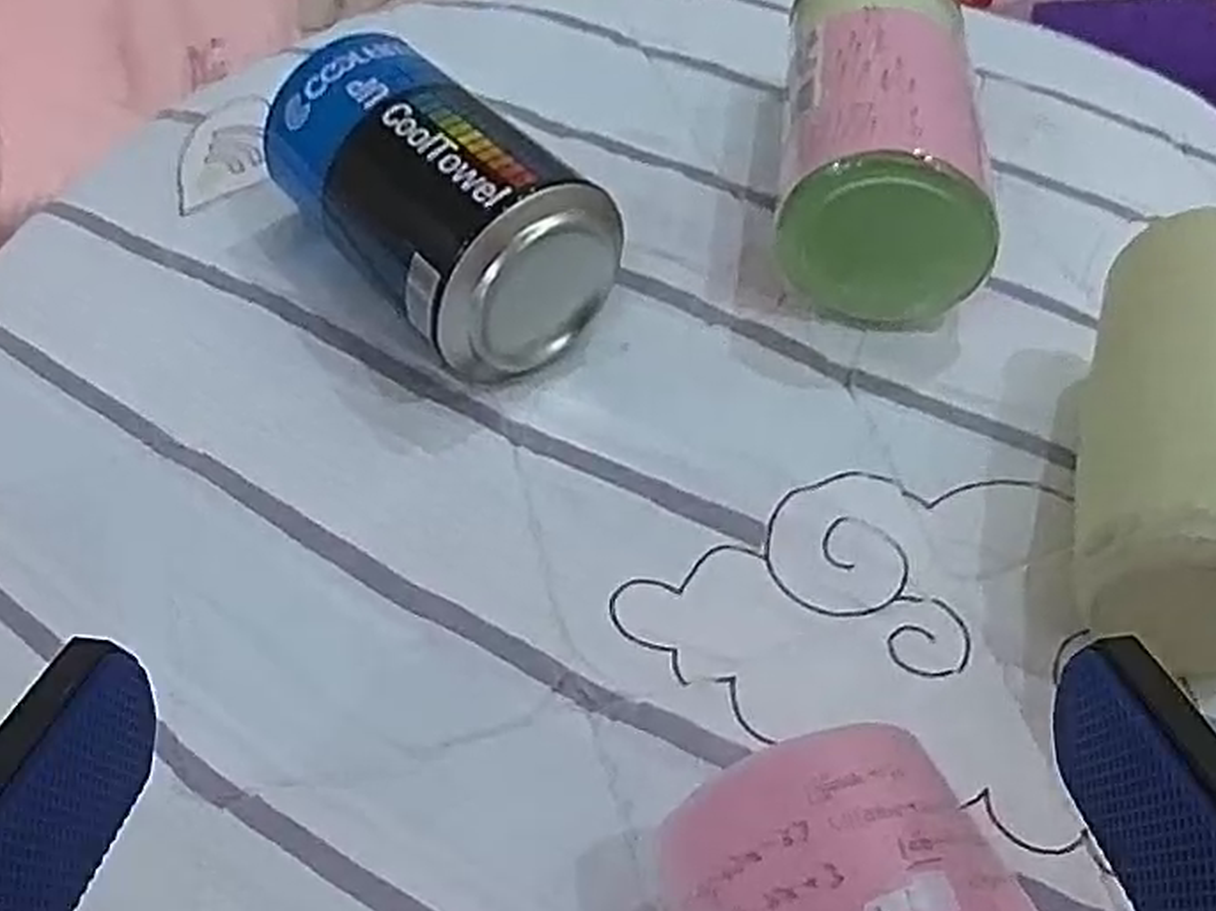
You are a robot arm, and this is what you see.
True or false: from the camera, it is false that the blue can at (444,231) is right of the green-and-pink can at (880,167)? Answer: True
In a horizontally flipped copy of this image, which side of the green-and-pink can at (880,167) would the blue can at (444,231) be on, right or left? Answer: Right
